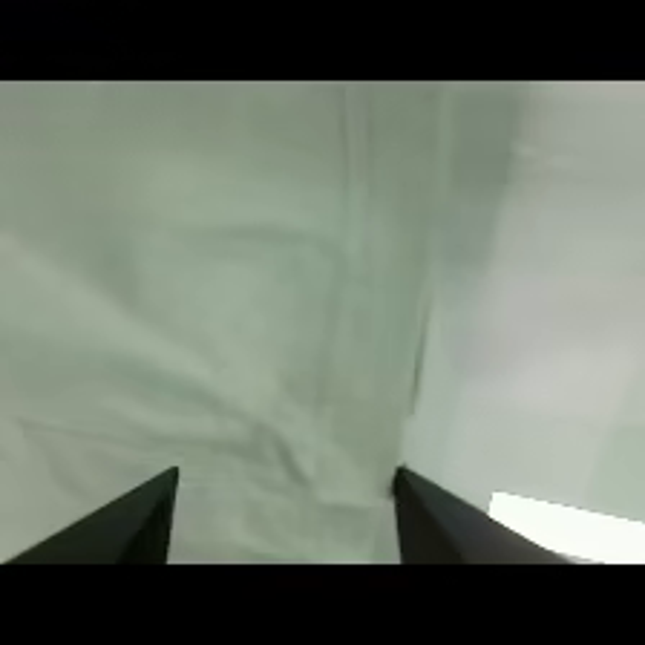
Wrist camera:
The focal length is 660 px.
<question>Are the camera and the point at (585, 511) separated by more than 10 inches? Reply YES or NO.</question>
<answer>NO</answer>
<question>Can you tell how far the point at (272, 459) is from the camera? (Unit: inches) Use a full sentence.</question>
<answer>The distance from the camera to the point at (272, 459) comes out to 9 inches.</answer>
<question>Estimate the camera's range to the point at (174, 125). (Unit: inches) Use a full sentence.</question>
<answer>The distance between the lens and the point at (174, 125) is 7 inches.</answer>
